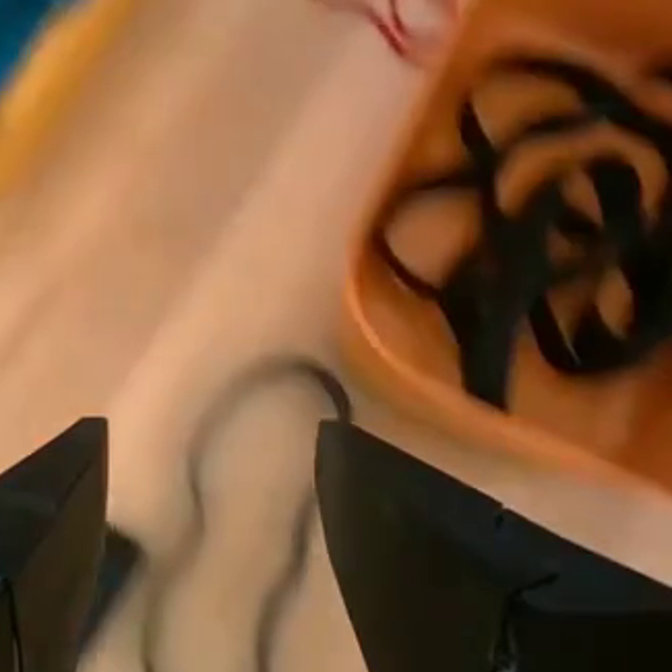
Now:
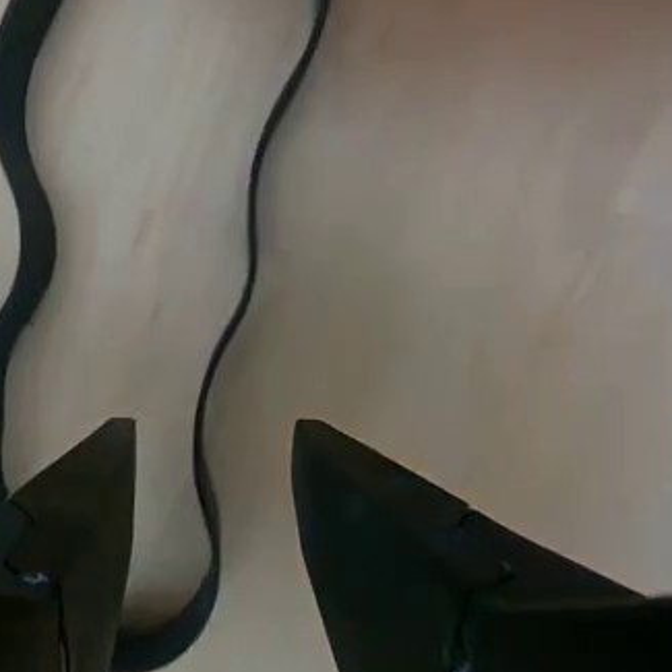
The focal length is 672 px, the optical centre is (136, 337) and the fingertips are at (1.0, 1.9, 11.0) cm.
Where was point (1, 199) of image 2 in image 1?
[179, 495]
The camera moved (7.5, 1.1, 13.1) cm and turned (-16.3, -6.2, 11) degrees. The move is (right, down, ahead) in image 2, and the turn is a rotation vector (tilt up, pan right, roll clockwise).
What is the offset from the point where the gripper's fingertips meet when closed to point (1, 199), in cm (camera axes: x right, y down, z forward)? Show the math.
In image 1: (179, 495)
Lens distortion: small
Corrected for the turn = (179, 495) rotated by (16.3, 6.2, -11) degrees = (262, 285)
Parallax in x = 262 - 1 = 261 px
Pixels from centre = 262 - 136 = 126 px
Depth = (focal length * move right - pixels from centre * move ahead) / parallax = (672 * 7.5 - 126 * 13.1) / 261 = (5040 - 1650.6) / 261 = 3389.4 / 261 = 13.0 cm
Right of the camera = (x - centre x) * depth / focal length = (1 - 136) * 13.0 / 672 = -2.6 cm
Down from the camera = (y - centre y) * depth / focal length = (199 - 337) * 13.0 / 672 = -2.7 cm
From the fingertips = (right, down, depth) - fingertips = (-2.6, -2.7, 13.0) - (1.0, 1.9, 11.0) = (-3.6, -4.6, 2.0) cm
Between the fingers? no
